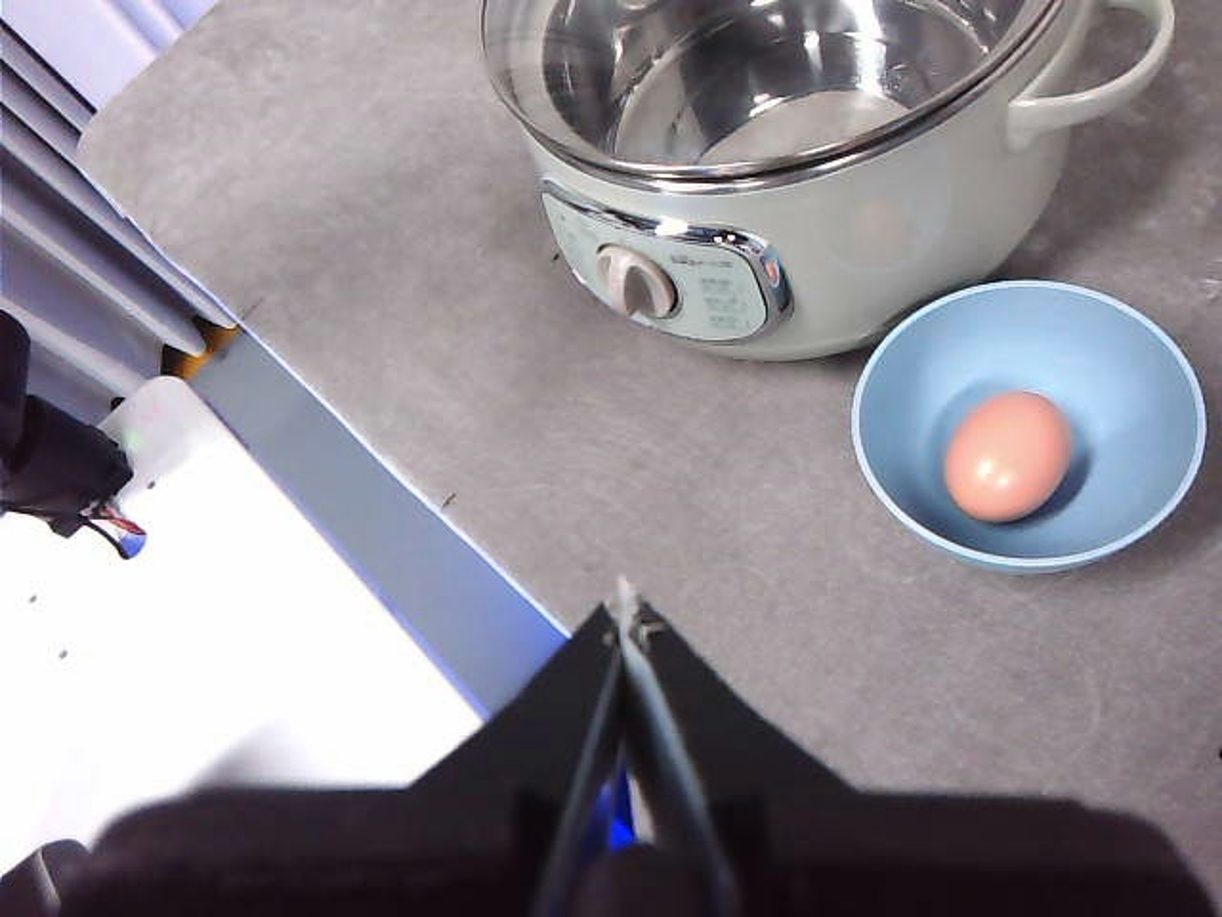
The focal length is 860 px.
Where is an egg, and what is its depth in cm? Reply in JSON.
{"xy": [1007, 457], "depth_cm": 33.6}
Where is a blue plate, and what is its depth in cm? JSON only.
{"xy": [1072, 344], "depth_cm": 35.4}
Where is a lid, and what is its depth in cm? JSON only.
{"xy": [646, 86], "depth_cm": 45.5}
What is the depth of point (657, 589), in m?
0.396
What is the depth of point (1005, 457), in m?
0.336
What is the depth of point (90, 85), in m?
1.287
